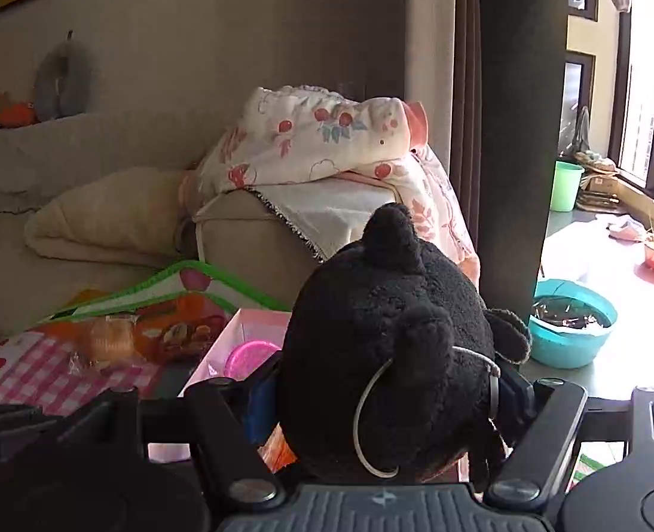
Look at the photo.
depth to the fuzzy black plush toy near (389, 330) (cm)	9.6
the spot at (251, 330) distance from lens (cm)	41.8
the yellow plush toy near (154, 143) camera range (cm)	No yellow plush toy in this image.
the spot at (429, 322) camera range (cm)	9.2
